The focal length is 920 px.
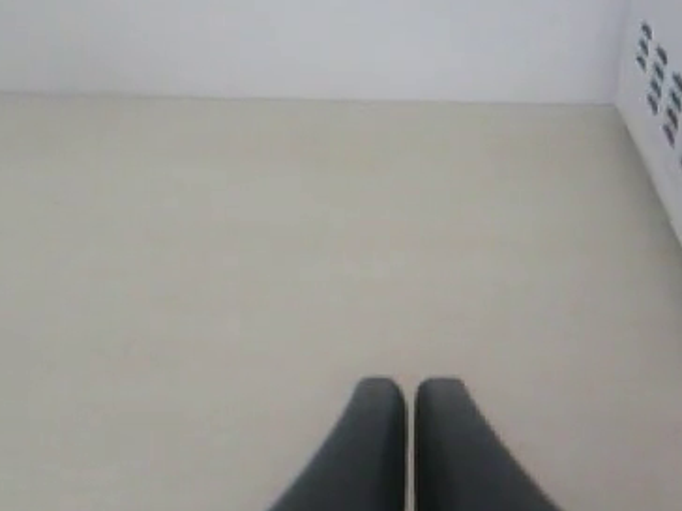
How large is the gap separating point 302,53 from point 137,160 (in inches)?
4.97

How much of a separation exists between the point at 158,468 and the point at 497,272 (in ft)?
0.635

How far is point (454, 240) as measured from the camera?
1.602ft

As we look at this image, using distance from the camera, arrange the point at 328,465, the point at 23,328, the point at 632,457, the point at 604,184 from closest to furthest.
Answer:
1. the point at 328,465
2. the point at 632,457
3. the point at 23,328
4. the point at 604,184

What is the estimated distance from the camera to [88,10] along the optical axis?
594 millimetres

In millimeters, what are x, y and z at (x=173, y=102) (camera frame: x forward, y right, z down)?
(634, -113, -104)

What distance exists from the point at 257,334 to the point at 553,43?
29.2 centimetres

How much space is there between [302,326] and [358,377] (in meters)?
0.044

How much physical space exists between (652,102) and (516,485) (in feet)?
1.584

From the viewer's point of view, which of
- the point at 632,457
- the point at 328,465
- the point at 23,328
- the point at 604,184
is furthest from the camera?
the point at 604,184

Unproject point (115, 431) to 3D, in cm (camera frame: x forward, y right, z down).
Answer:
(38.1, -9.0, 7.0)

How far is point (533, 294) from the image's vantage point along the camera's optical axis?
0.447 m

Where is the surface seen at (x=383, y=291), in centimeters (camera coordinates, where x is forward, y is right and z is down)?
(45.3, 2.1, 1.8)

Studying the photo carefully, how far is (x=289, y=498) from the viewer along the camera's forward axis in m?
0.085

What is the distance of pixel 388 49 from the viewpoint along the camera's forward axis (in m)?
0.595

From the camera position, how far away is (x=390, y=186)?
1.758 feet

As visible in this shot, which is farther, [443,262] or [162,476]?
[443,262]

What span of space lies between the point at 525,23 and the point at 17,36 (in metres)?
0.323

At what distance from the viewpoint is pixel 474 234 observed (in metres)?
0.491

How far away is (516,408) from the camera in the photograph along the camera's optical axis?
383mm

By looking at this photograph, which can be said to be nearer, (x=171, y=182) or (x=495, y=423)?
(x=495, y=423)

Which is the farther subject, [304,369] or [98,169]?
[98,169]

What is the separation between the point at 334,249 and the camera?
48.3 cm
